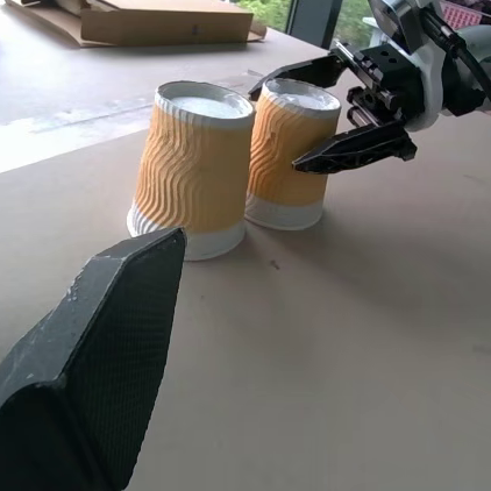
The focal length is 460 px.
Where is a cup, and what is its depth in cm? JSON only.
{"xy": [193, 176], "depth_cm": 24.2}
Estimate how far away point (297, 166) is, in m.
0.29
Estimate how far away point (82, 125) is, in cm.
36.4
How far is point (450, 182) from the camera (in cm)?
45.4
